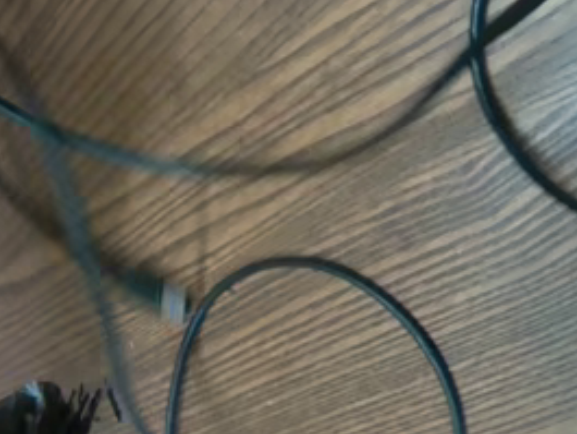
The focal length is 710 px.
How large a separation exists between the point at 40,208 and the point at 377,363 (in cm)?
19.4

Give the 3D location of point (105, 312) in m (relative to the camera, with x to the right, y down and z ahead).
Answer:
(-0.082, 0.044, 0.356)

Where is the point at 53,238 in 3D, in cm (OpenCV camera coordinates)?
(-10.9, 0.9, 37.1)

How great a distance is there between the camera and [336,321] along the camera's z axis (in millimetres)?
275

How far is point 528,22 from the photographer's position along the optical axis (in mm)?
210

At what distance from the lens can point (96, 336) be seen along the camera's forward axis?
363mm

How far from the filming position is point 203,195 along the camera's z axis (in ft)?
1.007

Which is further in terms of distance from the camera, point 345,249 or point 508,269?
point 345,249

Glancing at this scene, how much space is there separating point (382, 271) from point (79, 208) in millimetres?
163

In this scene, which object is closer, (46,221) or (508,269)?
(508,269)

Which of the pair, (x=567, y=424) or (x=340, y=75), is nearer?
(x=567, y=424)

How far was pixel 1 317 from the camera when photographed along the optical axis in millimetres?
407

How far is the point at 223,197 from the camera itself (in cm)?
30.0

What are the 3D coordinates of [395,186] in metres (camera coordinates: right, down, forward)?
(0.038, -0.011, 0.250)

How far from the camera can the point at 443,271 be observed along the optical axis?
0.798ft

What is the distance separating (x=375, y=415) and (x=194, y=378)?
0.091 m

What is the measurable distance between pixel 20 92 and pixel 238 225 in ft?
0.470

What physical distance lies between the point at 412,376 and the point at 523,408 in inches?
1.68

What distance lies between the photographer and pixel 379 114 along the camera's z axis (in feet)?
0.816

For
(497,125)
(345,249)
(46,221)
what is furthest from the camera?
(46,221)

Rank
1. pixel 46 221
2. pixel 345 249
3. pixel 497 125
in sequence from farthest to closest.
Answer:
pixel 46 221
pixel 345 249
pixel 497 125

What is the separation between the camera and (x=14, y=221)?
0.388 meters

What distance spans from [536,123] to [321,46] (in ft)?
0.285
